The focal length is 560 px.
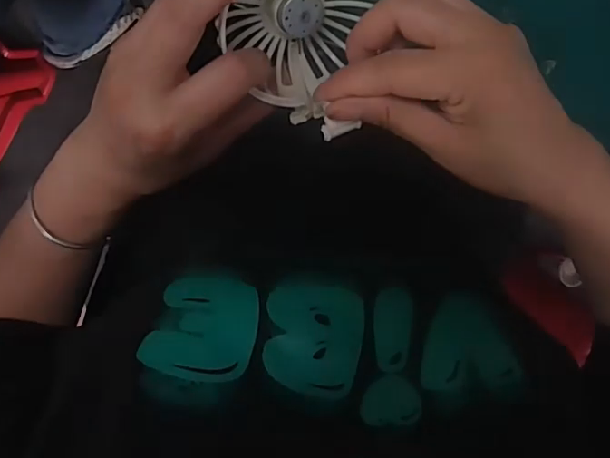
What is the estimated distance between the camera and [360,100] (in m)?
0.248

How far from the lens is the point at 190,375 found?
24.6cm

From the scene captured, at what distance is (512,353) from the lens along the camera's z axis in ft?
0.862

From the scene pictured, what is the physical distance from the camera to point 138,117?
0.766 feet

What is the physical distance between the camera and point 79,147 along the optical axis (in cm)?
28.0

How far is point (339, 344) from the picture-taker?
26.7cm

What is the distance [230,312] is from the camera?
26.7cm
